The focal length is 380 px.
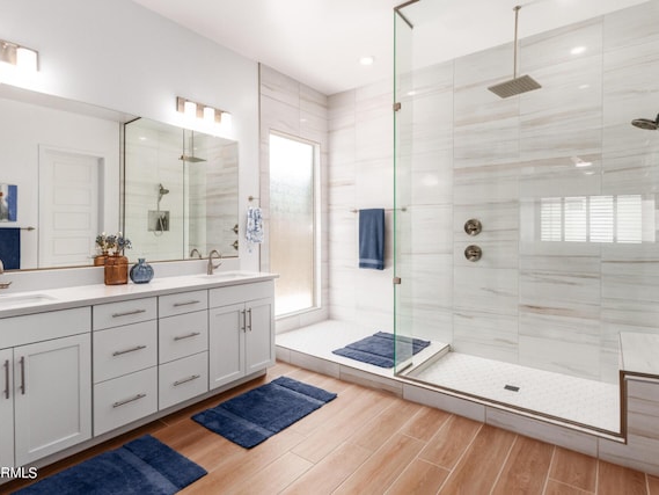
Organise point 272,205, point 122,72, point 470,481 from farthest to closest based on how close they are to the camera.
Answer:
point 272,205 → point 122,72 → point 470,481

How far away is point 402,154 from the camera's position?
9.64 feet

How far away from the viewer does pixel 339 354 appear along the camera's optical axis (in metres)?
3.09

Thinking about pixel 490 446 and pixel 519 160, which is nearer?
pixel 490 446

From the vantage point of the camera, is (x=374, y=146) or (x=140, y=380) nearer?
(x=140, y=380)

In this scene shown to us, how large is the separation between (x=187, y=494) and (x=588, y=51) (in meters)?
3.52

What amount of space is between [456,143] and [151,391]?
285 centimetres

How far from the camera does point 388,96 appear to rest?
3809mm

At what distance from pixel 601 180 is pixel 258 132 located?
2684 mm

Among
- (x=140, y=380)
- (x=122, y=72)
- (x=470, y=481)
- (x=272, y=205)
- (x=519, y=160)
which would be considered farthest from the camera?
(x=272, y=205)

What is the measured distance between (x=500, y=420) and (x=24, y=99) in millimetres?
3192

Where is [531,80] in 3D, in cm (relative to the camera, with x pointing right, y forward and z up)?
(147, 278, 122)

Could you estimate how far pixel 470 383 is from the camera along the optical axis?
257cm

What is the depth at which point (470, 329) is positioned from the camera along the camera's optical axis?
3.15 m

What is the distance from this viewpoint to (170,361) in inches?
86.9

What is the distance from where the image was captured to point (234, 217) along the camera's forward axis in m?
3.23

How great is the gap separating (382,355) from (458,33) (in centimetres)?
255

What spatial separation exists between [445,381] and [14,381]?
93.6 inches

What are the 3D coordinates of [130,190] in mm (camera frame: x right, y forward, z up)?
(-1330, 2519, 379)

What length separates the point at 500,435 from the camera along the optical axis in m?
2.10

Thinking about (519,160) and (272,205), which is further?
(272,205)

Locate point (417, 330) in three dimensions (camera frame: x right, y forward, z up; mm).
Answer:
(722, 3115, -684)

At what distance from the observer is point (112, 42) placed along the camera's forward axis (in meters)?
2.41
